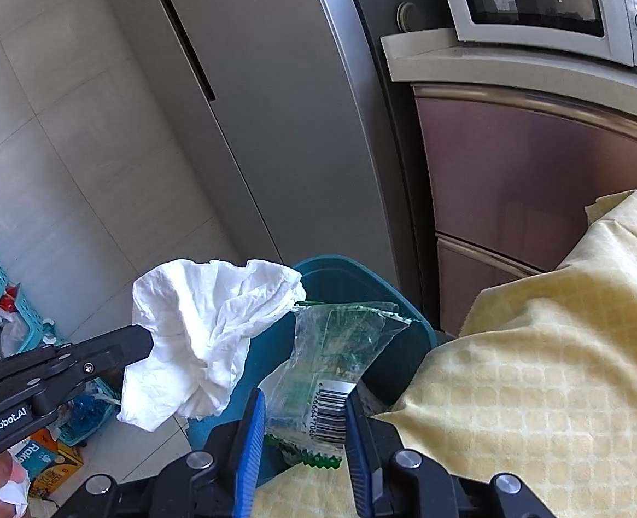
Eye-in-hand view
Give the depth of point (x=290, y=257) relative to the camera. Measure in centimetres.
About 110.2cm from the camera.
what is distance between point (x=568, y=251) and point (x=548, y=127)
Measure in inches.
8.4in or so.
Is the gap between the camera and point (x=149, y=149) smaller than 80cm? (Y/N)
N
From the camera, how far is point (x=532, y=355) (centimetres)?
Depth: 13.6cm.
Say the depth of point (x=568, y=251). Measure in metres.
It's roughly 0.458m from the lens.
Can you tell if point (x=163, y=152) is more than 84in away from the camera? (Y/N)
N
